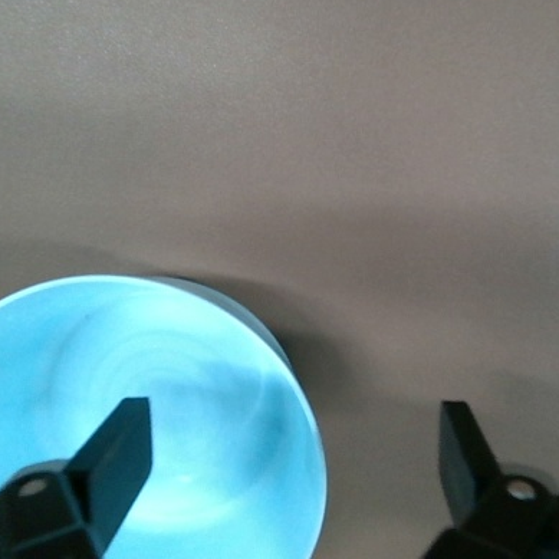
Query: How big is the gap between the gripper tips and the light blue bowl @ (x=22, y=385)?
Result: 9 centimetres
